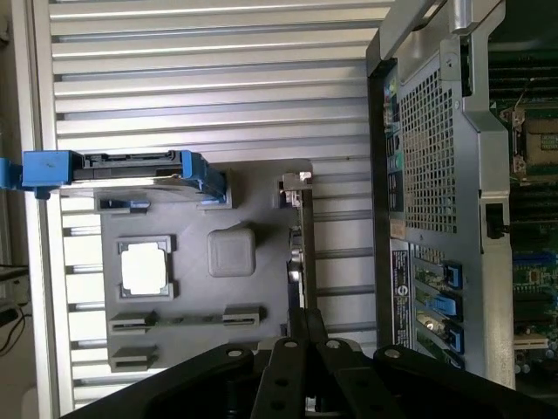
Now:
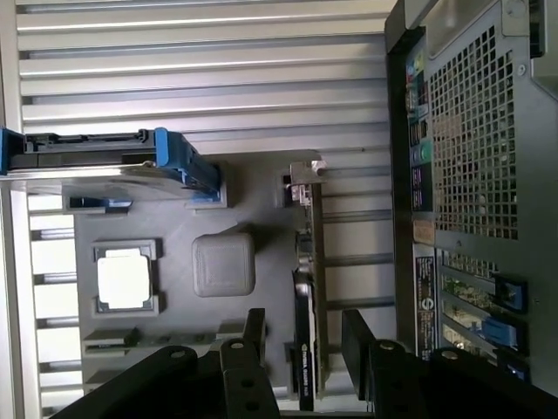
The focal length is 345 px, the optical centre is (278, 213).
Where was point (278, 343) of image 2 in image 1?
[275, 324]
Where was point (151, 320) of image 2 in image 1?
[166, 304]
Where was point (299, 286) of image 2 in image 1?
[291, 273]
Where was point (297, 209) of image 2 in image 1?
[290, 209]
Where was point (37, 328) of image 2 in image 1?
[68, 312]
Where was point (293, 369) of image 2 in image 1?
hidden
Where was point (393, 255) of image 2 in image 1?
[373, 249]
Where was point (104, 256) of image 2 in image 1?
[127, 249]
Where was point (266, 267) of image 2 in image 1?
[264, 258]
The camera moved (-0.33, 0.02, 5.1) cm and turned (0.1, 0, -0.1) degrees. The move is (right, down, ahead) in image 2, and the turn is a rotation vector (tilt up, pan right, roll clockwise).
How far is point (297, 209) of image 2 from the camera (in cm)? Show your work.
In image 1: (290, 209)
Lens distortion: small
With the camera's turn undone = (290, 209) rotated by (-0.1, 0, 0.1) degrees = (290, 210)
Shift in x = 290 - 297 = -7 px, too small to triangulate
Estimated depth ~ 30.4 cm
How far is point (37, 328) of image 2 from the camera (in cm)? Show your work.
In image 1: (68, 312)
Lens distortion: small
With the camera's turn undone = (68, 312) rotated by (-0.1, 0, 0.1) degrees = (68, 312)
Shift in x = 68 - 37 = 31 px
Pixels from centre = 68 - 278 = -210 px
Depth = (focal length * move right - pixels from centre * move ahead) / shift = (345 * (-0.33) - (-210) * 5.1) / 31 = (-113.85 - (-1071)) / 31 = 957.15 / 31 = 30.9 cm
